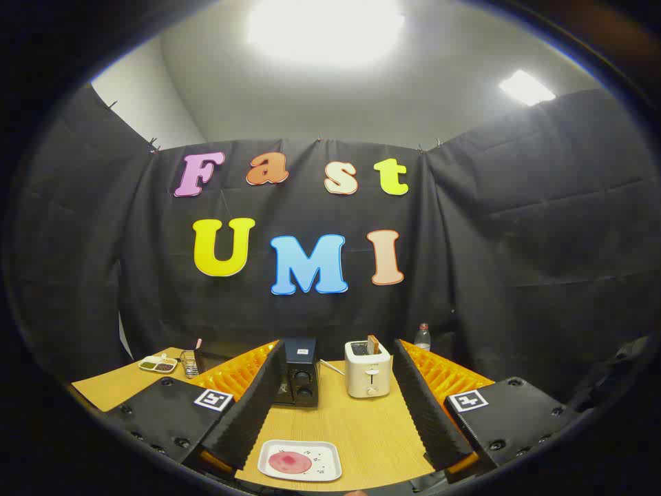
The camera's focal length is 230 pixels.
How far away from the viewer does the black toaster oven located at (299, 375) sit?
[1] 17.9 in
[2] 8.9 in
[1] 17.9 in

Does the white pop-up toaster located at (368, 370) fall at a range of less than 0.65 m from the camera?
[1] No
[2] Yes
[2] Yes

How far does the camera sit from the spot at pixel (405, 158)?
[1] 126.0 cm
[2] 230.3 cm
[1] 126.0 cm

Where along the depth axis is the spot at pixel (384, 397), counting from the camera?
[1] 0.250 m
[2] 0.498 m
[2] 0.498 m

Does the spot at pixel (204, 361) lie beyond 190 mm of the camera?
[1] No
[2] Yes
[2] Yes

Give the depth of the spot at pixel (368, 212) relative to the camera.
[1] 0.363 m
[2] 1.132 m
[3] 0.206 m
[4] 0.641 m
[2] 1.132 m

